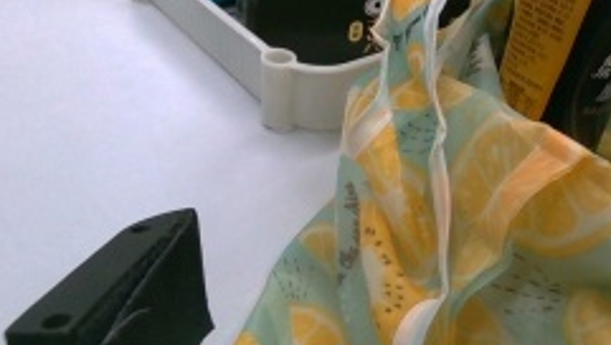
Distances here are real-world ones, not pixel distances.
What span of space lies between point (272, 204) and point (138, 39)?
0.511 feet

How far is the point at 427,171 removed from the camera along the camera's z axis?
5.47 inches

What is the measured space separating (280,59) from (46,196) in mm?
115

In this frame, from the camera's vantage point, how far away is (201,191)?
9.56 inches

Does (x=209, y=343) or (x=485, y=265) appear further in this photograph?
(x=209, y=343)

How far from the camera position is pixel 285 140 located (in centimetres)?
27.3

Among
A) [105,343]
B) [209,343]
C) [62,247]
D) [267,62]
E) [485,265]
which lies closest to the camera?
[105,343]

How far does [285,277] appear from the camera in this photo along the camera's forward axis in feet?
0.63

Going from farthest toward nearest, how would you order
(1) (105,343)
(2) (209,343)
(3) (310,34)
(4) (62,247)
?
(3) (310,34)
(4) (62,247)
(2) (209,343)
(1) (105,343)

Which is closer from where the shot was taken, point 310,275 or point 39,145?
point 310,275

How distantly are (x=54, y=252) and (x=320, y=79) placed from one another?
0.429ft

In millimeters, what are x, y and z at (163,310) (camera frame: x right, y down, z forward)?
(-21, 21, 84)

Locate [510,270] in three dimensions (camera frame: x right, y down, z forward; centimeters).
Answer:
(4.9, 2.3, 12.5)

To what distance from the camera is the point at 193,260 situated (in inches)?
3.79

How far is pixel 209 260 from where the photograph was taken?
0.706ft

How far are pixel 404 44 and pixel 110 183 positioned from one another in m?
0.14

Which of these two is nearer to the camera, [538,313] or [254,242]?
[538,313]

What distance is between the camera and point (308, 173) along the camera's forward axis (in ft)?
0.84

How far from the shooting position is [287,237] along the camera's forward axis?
22.6 centimetres

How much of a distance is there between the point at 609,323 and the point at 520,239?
26mm

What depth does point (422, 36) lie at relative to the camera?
0.15m

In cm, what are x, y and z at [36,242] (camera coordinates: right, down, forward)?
(-10.0, 2.7, 21.8)

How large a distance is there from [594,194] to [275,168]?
17.2cm
